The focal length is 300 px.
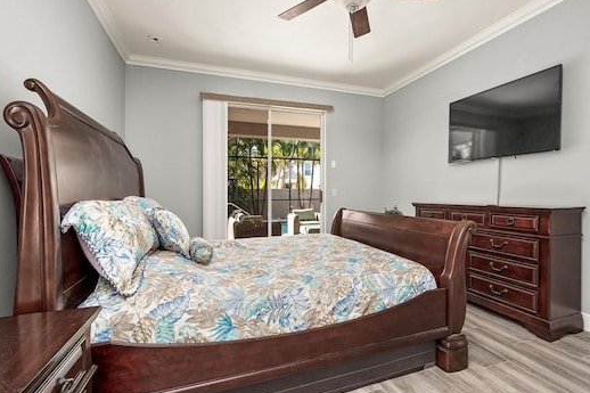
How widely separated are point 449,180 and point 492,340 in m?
2.01

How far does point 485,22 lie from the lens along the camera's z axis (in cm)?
290

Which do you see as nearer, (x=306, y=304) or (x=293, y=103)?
(x=306, y=304)

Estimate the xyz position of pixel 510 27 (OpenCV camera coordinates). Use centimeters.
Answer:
(219, -171, 283)

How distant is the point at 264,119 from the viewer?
460cm

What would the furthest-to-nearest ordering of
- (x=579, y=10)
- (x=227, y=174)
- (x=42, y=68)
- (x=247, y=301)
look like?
(x=227, y=174) > (x=579, y=10) > (x=42, y=68) > (x=247, y=301)

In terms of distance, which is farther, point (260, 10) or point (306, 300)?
point (260, 10)

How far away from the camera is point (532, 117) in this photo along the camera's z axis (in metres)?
2.53

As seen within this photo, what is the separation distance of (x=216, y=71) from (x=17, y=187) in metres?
3.29

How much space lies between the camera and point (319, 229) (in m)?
4.94

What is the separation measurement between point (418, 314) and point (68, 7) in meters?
3.19

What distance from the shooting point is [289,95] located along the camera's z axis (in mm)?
4594

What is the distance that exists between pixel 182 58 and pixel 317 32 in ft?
6.06

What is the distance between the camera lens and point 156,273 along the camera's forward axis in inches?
57.3

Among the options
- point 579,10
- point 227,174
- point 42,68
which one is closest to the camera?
point 42,68

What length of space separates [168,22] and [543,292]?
163 inches

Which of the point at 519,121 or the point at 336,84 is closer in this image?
the point at 519,121

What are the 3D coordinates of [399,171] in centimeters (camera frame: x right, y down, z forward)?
(168, -40, 468)

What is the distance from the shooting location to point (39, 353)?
79 cm

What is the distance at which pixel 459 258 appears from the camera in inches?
69.3

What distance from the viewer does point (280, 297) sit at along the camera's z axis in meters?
1.51

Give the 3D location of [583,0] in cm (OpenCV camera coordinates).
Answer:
(240, -162, 226)
